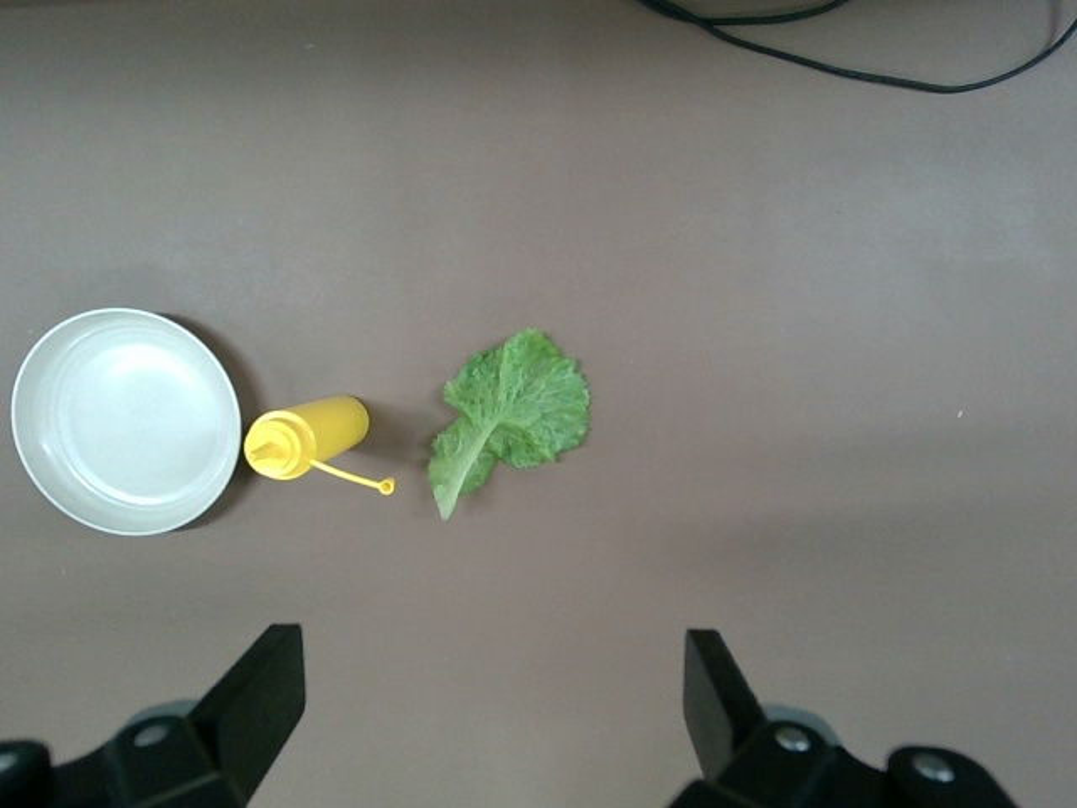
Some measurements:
Query: After a quarter turn to the left, which edge would the round beige-white plate at [125, 408] be closer to, the bottom or top?
Result: bottom
Query: Scanning the photo from the right edge inward, does the leaf show up earlier than the yellow squeeze bottle at [290, 441]?
Result: yes
Query: Looking through the back of a transparency of this image, is the leaf on the right or left of the yellow squeeze bottle at [290, 441]?
Result: left
